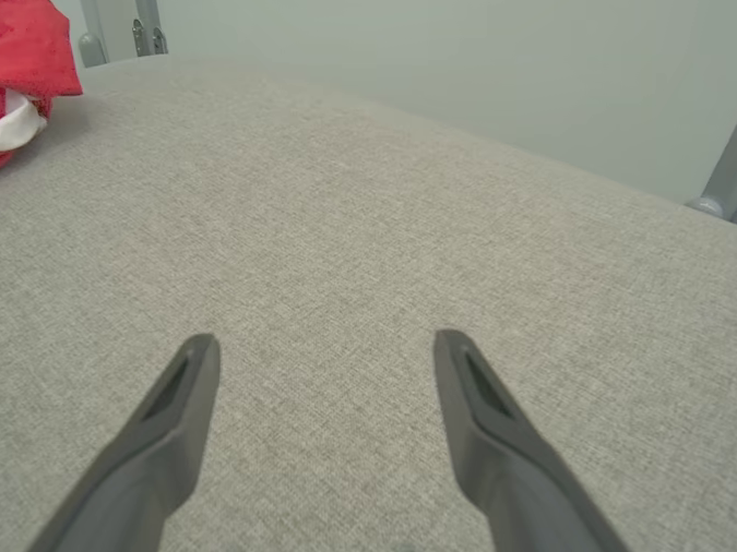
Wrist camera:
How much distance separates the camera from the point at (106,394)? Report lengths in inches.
7.2
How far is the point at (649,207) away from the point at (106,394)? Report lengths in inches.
11.9
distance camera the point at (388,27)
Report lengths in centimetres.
74.5
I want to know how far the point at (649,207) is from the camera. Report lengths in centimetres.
32.7
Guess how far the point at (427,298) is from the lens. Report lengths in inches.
9.1
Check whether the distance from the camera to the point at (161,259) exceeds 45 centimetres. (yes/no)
no
